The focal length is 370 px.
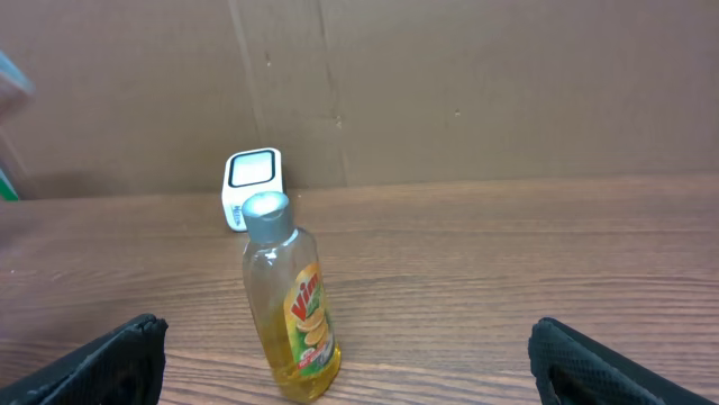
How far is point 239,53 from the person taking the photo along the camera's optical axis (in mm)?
594

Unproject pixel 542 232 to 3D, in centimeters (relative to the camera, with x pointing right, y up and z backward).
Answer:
(22.8, -3.9, -44.6)

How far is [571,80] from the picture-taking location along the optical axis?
1.680 ft

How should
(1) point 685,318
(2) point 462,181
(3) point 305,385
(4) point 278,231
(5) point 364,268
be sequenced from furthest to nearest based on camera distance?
(2) point 462,181 > (5) point 364,268 > (1) point 685,318 > (3) point 305,385 > (4) point 278,231

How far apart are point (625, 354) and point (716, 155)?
0.427 m

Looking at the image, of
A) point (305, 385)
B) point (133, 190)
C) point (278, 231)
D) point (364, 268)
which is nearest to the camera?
point (278, 231)

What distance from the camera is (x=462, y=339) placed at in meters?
0.317

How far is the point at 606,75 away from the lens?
50.1 centimetres

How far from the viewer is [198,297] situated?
0.419 metres

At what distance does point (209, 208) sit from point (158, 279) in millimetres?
201

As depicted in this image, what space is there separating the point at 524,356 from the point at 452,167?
363mm

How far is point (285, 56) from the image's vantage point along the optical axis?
0.582 m

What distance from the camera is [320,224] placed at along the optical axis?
0.539 metres

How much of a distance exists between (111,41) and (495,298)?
2.411ft

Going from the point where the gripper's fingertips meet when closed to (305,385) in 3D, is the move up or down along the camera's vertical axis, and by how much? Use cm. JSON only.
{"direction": "down", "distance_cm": 10.4}

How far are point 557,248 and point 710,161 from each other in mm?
321

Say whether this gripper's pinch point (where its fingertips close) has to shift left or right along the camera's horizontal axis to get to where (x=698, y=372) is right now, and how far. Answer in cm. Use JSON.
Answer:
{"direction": "right", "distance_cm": 24.8}

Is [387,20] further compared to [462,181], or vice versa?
[462,181]

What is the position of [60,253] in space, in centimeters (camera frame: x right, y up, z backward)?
(-46.1, -8.2, -56.1)

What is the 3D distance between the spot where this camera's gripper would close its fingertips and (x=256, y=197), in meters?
0.160

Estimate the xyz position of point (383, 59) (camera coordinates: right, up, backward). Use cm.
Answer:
(4.2, 21.5, -55.2)

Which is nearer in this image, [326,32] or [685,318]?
[685,318]

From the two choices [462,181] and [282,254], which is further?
[462,181]

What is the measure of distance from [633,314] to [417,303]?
0.615 feet

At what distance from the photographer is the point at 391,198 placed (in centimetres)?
58.7

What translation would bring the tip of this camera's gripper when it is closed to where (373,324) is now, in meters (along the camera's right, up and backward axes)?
(0.017, -0.083, -0.252)

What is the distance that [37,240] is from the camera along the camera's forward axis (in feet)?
2.036
